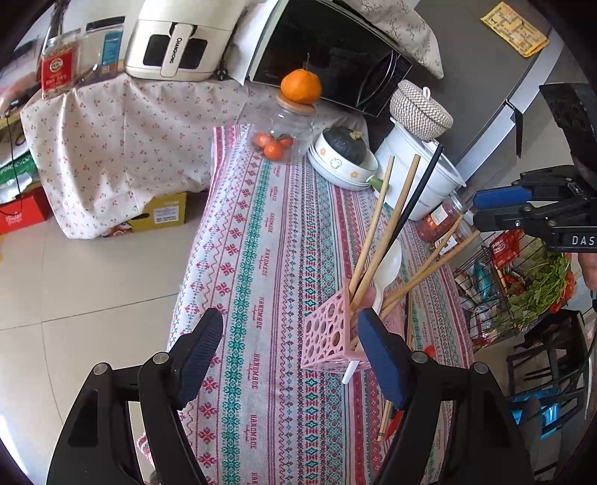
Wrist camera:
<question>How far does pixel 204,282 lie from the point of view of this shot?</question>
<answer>0.259 m.</answer>
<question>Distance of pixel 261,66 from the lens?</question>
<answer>0.365 m.</answer>
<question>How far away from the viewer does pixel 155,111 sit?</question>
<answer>0.371 m.</answer>
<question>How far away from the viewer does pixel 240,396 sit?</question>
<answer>0.202 m.</answer>
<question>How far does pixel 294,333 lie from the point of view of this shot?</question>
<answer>0.270 m.</answer>
